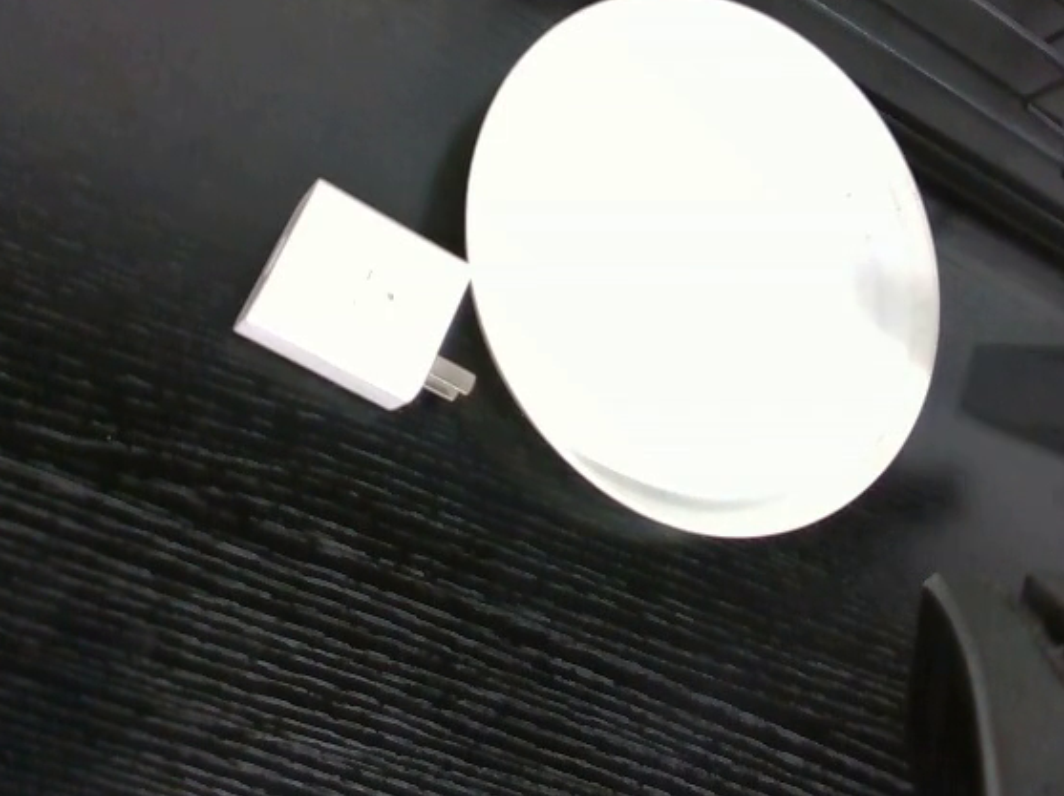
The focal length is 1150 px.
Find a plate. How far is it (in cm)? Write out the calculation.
Position in the image: (702, 239)
Opposite edges: (576, 14), (826, 514)
Size in the image = √((826 - 576)² + (514 - 14)²) = 559 px
Actual size ≈ 19.5 cm
Distance from the camera = focal length × actual size / size in the image = 1150 × 19.5 / 559 = 40.1 cm
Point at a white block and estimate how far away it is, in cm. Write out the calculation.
Position in the image: (358, 296)
Opposite edges: (273, 253), (441, 339)
Size in the image = √((441 - 273)² + (339 - 253)²) = 189 px
Actual size ≈ 5.4 cm
Distance from the camera = focal length × actual size / size in the image = 1150 × 5.4 / 189 = 32.9 cm
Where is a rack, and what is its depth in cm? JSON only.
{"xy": [1019, 71], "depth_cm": 48.9}
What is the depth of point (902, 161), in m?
0.448
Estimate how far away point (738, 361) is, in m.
0.417
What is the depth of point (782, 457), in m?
0.414
